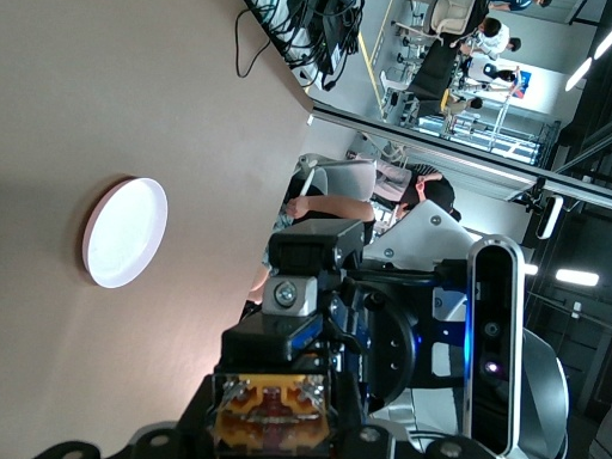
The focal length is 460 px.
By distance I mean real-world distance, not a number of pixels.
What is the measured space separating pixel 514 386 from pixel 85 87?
1.918 feet

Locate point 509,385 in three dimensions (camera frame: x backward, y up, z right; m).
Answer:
(-0.212, -0.072, 0.094)

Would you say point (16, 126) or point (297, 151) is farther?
point (297, 151)

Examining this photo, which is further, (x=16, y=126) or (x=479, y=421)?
(x=16, y=126)

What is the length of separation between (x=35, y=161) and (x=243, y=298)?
3.146 feet

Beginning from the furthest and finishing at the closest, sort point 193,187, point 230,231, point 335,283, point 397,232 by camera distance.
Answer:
point 230,231, point 193,187, point 397,232, point 335,283

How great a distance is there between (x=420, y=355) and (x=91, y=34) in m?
0.547

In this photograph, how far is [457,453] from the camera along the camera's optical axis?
0.106m

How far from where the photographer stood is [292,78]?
121.6 cm

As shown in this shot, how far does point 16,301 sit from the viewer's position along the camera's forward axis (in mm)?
593

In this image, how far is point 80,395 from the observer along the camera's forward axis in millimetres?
799

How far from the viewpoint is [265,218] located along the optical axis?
1.395m

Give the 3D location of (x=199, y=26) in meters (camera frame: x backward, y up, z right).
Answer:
(-0.759, 0.335, -0.177)

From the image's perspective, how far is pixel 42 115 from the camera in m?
0.537

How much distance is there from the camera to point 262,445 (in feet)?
0.403

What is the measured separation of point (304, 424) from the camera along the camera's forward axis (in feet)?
0.411

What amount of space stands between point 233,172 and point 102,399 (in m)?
0.543

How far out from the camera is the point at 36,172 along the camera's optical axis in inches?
21.85

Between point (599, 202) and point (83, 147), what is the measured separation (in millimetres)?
1122

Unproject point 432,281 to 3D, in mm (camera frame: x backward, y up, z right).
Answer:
(-231, -26, 63)

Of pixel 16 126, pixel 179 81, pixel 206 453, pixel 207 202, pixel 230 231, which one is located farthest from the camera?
pixel 230 231

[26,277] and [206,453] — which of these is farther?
[26,277]

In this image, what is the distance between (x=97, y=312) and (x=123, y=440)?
404 millimetres
